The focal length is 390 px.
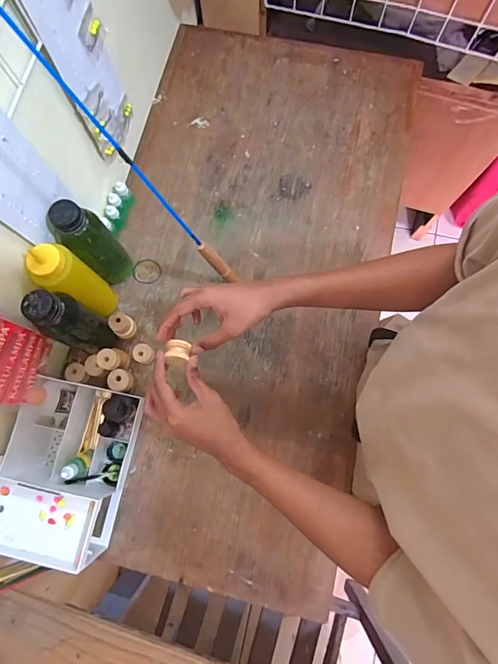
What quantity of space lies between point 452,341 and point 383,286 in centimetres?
12.7

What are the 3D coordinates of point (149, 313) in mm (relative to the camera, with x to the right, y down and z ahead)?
(-170, -31, 660)

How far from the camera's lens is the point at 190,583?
1.852 ft

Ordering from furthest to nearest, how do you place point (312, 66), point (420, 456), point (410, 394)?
point (312, 66) → point (410, 394) → point (420, 456)

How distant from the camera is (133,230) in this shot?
2.276ft

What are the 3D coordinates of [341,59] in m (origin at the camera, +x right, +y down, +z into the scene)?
(0.185, -0.543, 0.771)

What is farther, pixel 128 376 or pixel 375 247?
pixel 375 247

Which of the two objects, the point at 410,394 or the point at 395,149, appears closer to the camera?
the point at 410,394

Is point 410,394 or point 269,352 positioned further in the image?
point 269,352

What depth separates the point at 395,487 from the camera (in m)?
0.34

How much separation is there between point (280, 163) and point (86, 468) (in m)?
0.61

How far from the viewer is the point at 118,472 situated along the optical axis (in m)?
0.60

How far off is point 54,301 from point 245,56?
2.037 ft

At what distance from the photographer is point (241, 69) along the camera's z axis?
0.76 m

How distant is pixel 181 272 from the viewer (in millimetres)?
685

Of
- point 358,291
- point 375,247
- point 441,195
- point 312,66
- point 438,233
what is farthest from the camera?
point 438,233

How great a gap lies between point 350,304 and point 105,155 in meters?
0.46

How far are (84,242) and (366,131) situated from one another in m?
0.55

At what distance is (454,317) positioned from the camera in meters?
0.34

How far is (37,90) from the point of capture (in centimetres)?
48.6

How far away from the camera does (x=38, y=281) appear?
1.649 feet

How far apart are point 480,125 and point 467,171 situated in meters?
0.17

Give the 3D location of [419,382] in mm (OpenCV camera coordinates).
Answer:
(156, 47, 353)
